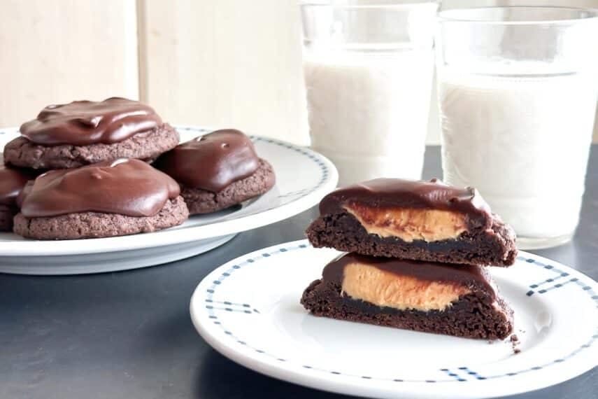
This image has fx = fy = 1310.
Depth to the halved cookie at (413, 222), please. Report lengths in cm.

46.1

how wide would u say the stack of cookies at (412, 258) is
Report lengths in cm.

7.3

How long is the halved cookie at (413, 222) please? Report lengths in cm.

6.9

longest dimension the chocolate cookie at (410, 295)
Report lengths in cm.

7.1

